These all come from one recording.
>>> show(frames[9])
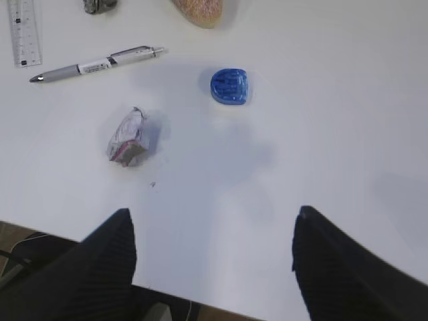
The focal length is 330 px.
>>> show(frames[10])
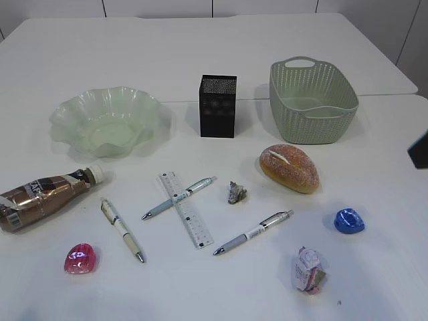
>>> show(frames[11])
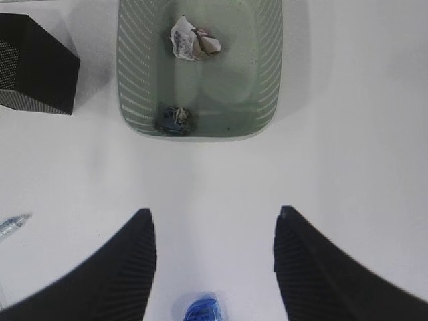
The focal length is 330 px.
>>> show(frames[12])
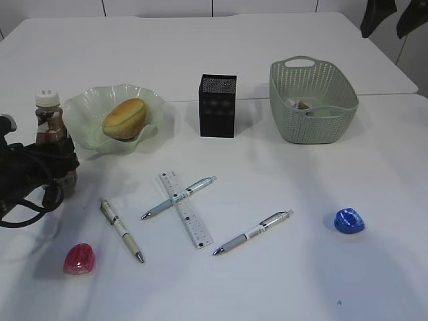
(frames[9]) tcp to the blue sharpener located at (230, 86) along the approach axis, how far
approx. 23.9 cm
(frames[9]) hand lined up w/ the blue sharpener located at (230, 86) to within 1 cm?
no
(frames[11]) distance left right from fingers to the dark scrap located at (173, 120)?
3.9 cm left
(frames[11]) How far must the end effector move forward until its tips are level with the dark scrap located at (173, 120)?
approx. 25.5 cm
